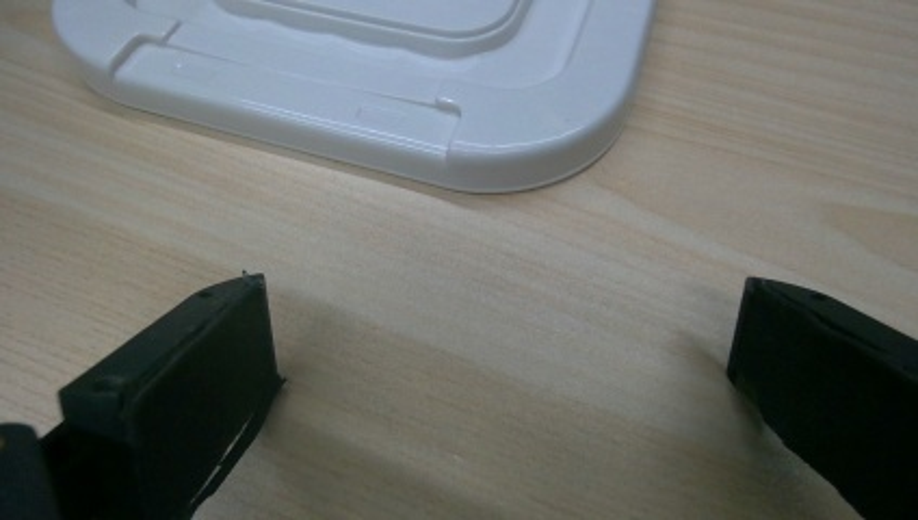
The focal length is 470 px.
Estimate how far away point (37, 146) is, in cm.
12.6
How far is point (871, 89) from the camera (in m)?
0.133
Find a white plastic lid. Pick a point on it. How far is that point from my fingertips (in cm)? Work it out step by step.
Where the fingertips would meet: at (495, 287), depth ~ 11.2 cm
White plastic lid: at (464, 94), depth ~ 11.6 cm
Forward = object depth - fingertip depth = 11.6 - 11.2 = 0.4 cm
Right of the fingertips ~ -0.7 cm
Down from the fingertips ~ -4.7 cm
Distance = sqrt(forward**2 + right**2 + down**2) = sqrt(0.4**2 + (-0.7)**2 + (-4.7)**2) = 4.8 cm
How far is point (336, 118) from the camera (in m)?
0.115
